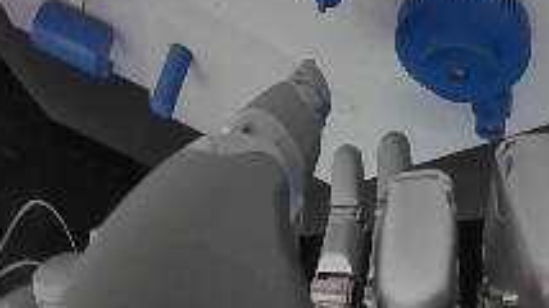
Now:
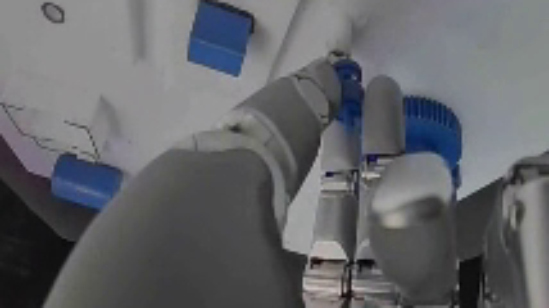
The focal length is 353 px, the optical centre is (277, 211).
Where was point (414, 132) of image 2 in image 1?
[479, 20]
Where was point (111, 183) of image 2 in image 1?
[100, 42]
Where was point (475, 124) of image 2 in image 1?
out of view
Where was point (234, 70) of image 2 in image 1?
out of view
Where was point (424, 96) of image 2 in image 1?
out of view
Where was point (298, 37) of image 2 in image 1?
out of view
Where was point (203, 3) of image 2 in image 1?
out of view
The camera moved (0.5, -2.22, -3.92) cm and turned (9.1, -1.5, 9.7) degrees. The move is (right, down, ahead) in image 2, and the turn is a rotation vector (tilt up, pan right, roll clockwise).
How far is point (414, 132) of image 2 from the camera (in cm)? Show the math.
In image 1: (479, 20)
Lens distortion: too large to triangulate
Depth by eye ~ 15.9 cm
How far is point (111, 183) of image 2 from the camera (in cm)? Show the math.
In image 1: (100, 42)
Lens distortion: too large to triangulate
Depth by eye ~ 28.4 cm
